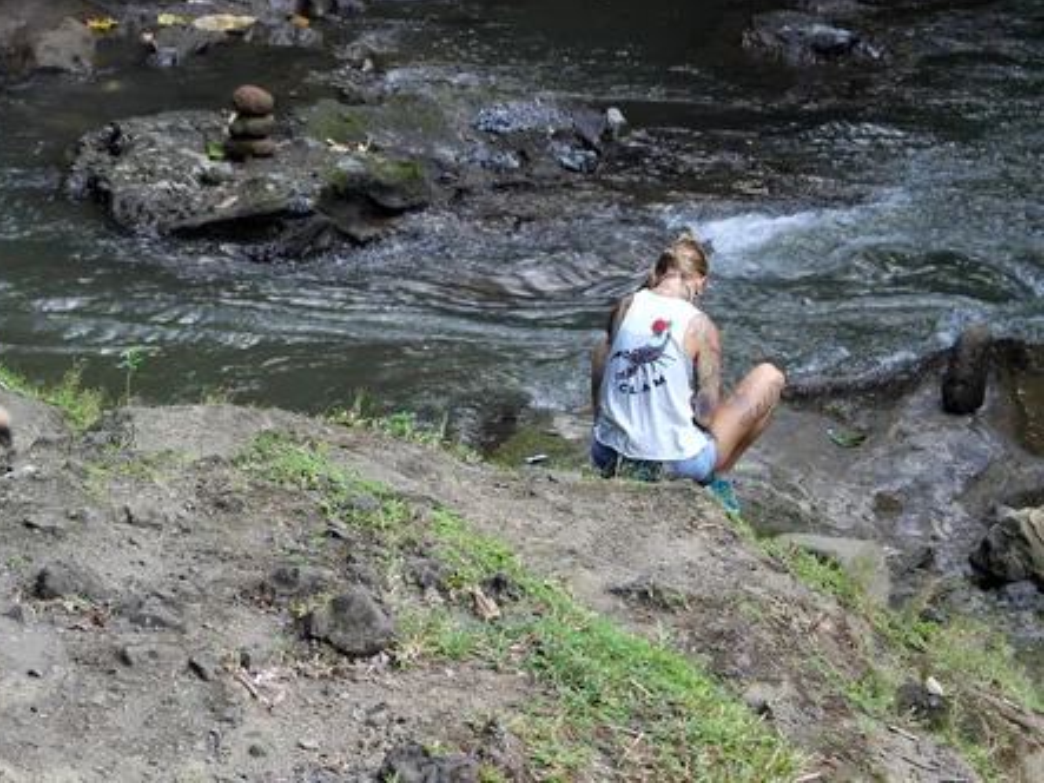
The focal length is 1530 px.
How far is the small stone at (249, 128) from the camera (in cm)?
1157.0
